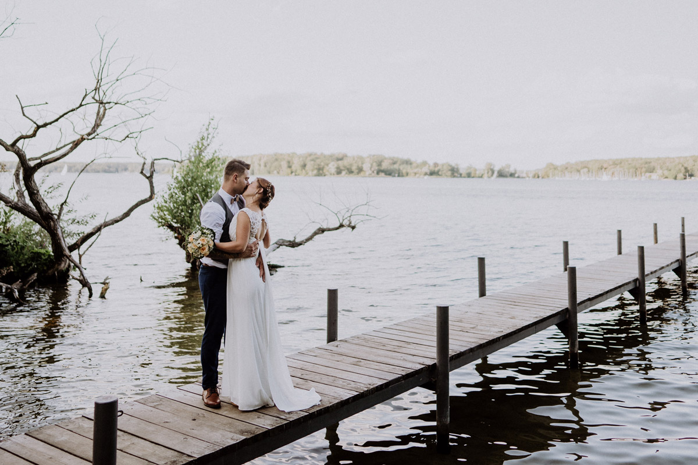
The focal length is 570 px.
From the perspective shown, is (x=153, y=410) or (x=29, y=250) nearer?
(x=153, y=410)

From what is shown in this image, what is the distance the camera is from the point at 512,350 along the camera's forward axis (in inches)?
440

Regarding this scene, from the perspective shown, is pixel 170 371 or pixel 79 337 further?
pixel 79 337

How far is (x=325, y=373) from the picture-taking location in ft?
21.3

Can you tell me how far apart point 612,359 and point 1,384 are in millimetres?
10397

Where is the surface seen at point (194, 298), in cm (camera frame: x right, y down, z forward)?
(-467, 200, 1722)

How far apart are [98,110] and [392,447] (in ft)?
36.5

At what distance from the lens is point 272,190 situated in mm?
5363

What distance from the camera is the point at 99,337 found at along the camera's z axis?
483 inches

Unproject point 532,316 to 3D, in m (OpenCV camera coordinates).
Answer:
(2.99, 1.37, 9.28)

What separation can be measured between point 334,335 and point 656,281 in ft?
48.8

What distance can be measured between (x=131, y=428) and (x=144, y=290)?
14.7 meters

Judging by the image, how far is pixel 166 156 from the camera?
16.3m

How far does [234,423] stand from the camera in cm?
492

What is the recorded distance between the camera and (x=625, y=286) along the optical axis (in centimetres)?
1245

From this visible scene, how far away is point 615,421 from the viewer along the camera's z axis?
24.9 feet

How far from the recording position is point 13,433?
7.12m

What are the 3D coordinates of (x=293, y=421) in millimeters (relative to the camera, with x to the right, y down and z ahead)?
(-489, 1665, 5020)

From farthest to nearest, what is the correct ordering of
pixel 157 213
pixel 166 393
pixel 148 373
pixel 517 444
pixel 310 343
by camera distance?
pixel 157 213 > pixel 310 343 > pixel 148 373 > pixel 517 444 > pixel 166 393

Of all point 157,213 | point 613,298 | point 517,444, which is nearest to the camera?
point 517,444

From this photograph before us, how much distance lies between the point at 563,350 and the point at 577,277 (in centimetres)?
267

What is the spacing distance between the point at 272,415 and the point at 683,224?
825 inches

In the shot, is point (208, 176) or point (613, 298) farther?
point (208, 176)
